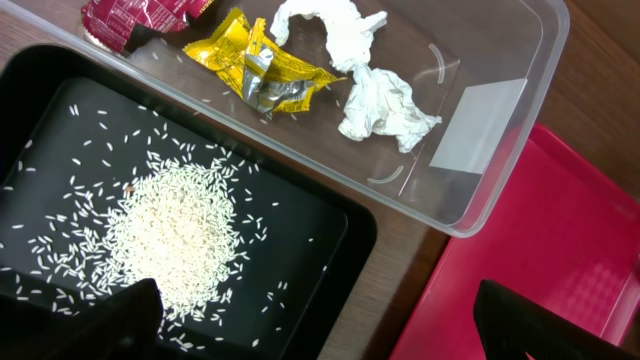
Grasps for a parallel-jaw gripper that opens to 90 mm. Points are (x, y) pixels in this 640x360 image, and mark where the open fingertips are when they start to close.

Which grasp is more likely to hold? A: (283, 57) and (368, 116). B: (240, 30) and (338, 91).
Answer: B

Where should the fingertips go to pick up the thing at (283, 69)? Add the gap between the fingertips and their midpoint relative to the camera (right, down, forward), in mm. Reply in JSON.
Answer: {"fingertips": [[235, 52], [337, 88]], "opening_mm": 84, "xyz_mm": [-25, -86, 254]}

